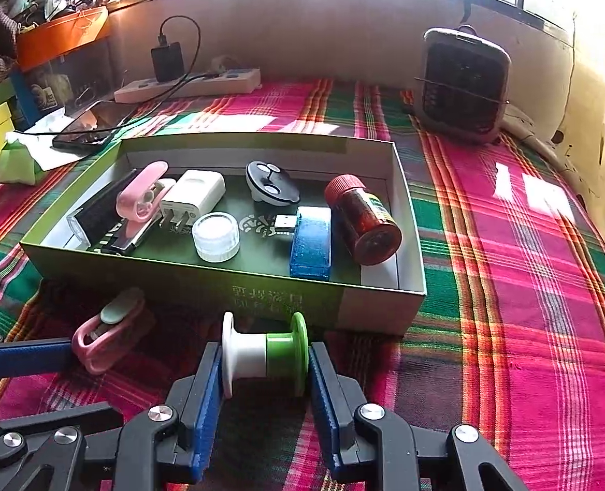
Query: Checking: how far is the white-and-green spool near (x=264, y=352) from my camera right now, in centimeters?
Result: About 11.0cm
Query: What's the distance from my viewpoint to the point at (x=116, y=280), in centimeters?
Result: About 15.5cm
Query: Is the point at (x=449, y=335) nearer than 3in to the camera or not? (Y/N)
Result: N
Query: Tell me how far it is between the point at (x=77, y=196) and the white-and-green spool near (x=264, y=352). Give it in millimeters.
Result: About 205mm
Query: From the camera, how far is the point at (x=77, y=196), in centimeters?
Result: About 20.4cm
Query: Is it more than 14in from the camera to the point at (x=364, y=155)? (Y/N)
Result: N
